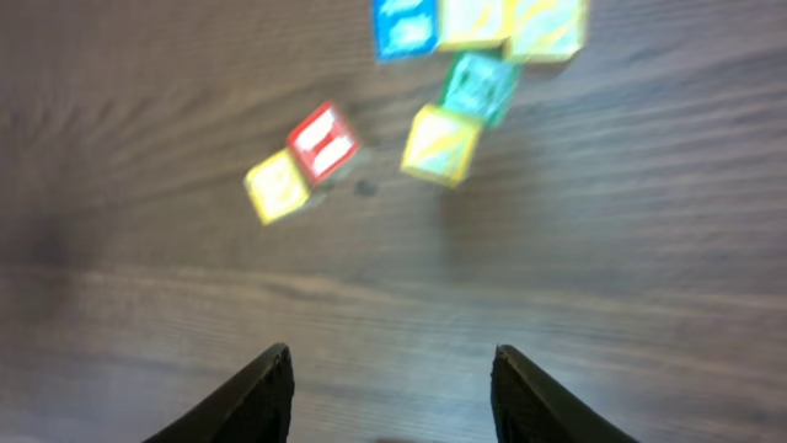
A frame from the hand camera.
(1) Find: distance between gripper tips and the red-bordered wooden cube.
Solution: 13.7 centimetres
